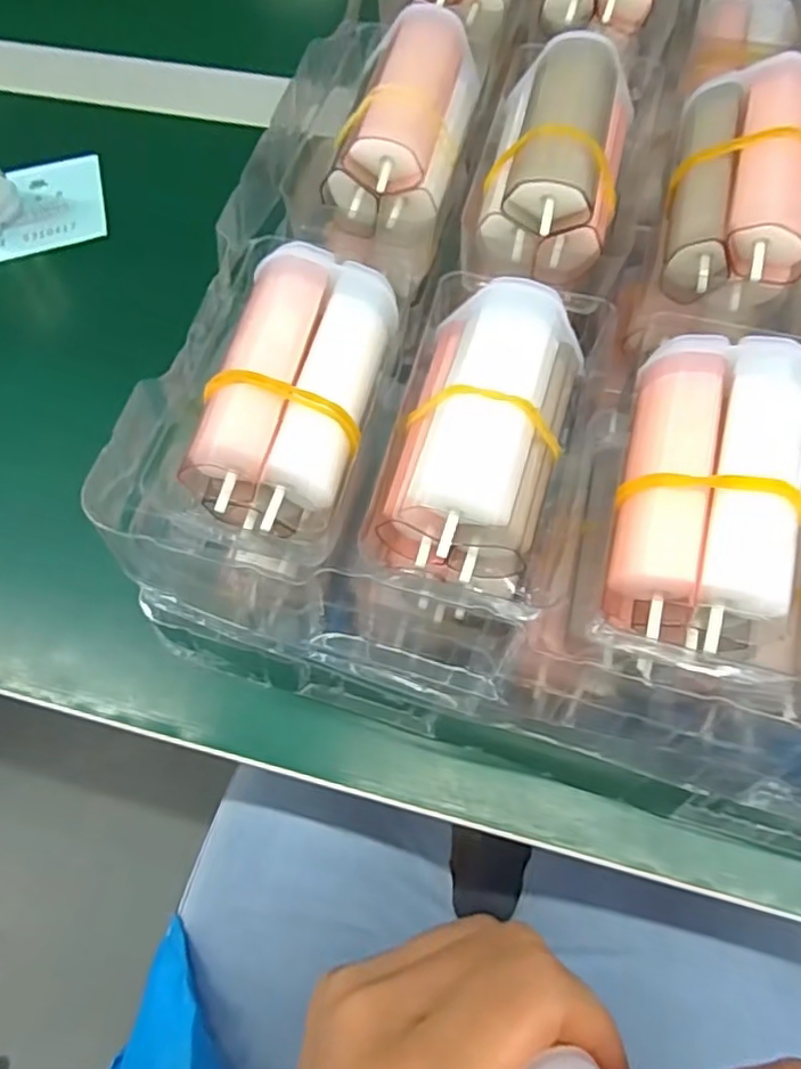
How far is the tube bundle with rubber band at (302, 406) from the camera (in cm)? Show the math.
Endpoints: (329, 252), (230, 524)
True size ≈ 7.0 cm
Size in pixels = √((329 - 230)² + (524 - 252)²) = 289 px
Focal length ≈ 670 px
Distance = focal length · true size / size in pixels = 670 · 7.0 / 289 = 16.2 cm
